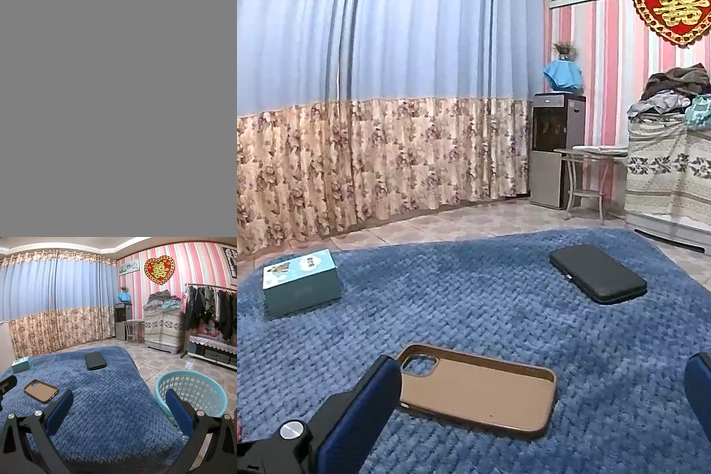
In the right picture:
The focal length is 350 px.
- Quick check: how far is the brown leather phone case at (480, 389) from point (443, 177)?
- 2.706 m
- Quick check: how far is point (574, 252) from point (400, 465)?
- 0.399 m
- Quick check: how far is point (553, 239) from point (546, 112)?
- 2.611 m
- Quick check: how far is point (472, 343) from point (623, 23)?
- 3.049 m
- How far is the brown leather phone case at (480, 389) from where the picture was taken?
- 0.276 m
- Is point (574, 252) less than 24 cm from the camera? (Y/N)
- N
